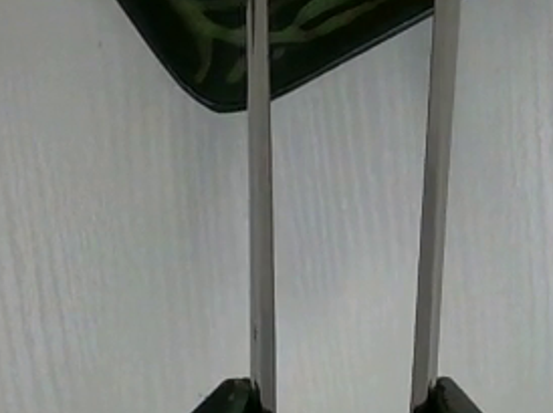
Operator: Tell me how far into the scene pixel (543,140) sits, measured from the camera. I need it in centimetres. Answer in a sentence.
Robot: The camera is 24.5 cm from pixel (543,140).
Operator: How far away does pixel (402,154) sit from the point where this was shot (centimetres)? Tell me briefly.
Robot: About 24.7 cm.
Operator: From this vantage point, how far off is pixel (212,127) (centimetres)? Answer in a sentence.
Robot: I'd say 24.7 cm.
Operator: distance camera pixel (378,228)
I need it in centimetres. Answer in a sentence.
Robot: Pixel (378,228) sits about 25.1 cm away.
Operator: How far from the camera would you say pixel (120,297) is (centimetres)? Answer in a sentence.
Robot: It's roughly 25.8 cm from the lens.
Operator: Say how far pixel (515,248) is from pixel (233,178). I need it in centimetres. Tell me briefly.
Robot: About 9.3 cm, straight-line.
